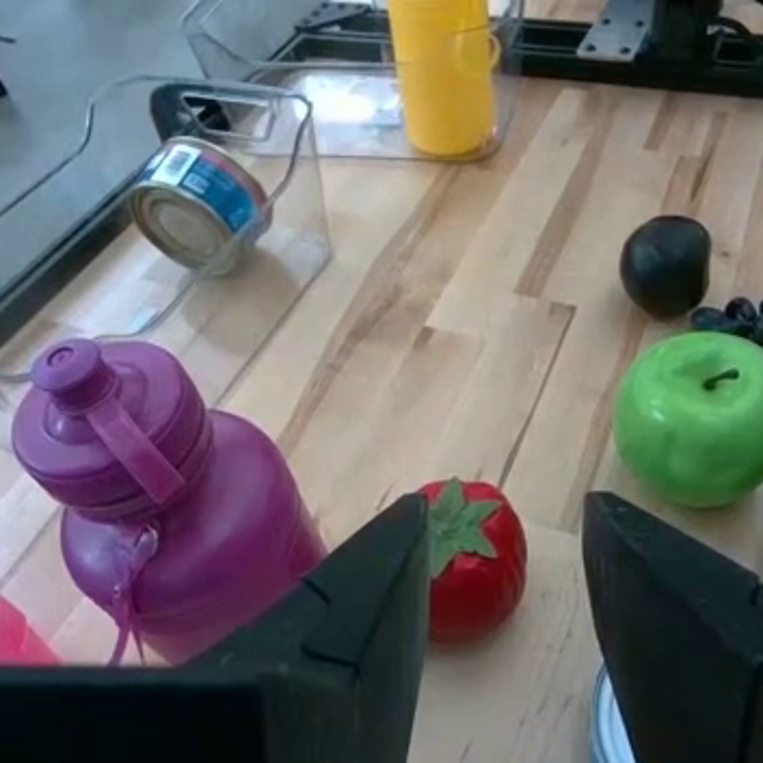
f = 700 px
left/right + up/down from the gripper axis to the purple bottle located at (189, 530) Left 8.3 centimetres, down 4.8 centimetres.
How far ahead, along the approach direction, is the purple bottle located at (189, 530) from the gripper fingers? 7.6 centimetres.
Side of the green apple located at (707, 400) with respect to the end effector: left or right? Right.
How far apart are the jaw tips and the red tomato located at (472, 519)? 17.7 centimetres.
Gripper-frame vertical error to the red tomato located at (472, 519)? Down 8.9 centimetres.
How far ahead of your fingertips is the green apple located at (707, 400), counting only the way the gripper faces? 18.5 centimetres.
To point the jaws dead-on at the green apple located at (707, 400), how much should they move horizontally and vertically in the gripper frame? Right 10.1 centimetres, down 4.9 centimetres.
